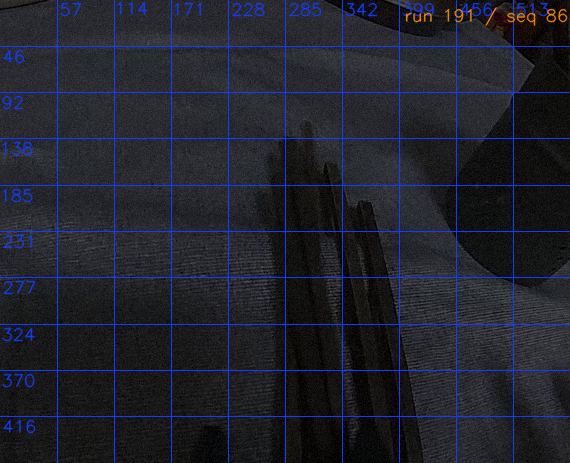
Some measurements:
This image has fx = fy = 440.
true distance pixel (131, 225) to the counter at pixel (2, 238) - 5.4 cm.
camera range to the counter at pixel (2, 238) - 14.6 cm.
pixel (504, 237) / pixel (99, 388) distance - 18.1 cm.
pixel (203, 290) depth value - 15.4 cm.
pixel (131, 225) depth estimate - 16.4 cm.
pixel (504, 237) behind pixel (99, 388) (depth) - 6.7 cm.
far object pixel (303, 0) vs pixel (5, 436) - Pixel (303, 0).
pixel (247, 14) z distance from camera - 32.8 cm.
